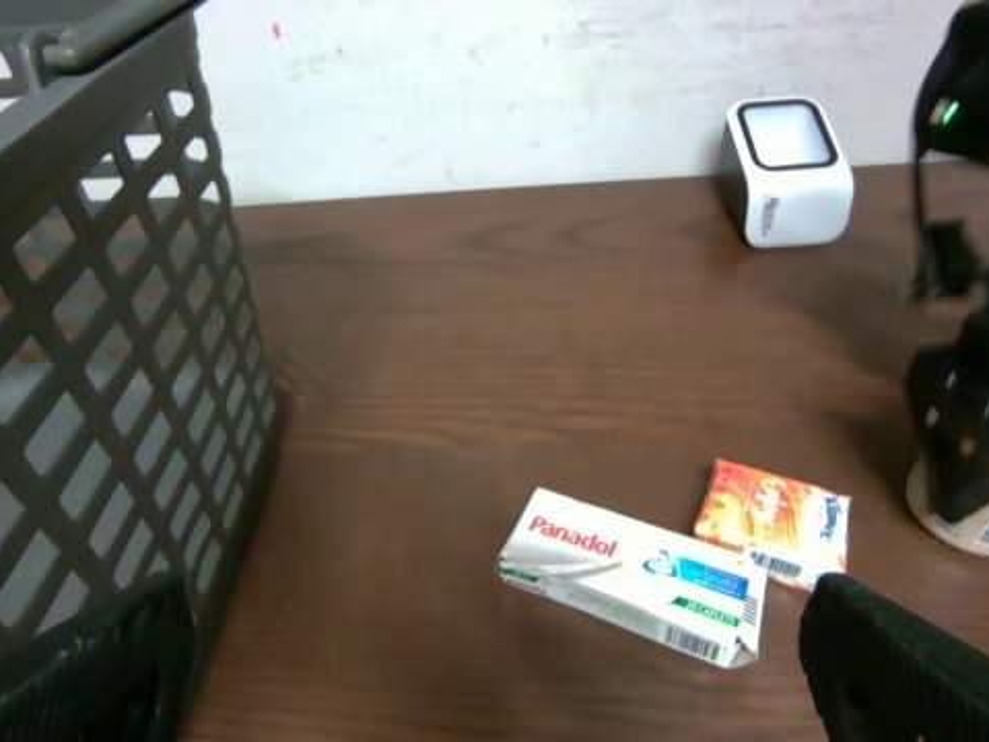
i need the depth for the white cardboard Panadol box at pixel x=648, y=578
A rough figure will do.
approximately 33 centimetres
Give the lateral move that would center the gripper on the white cardboard Panadol box. A rough figure will do.
right: 8 centimetres
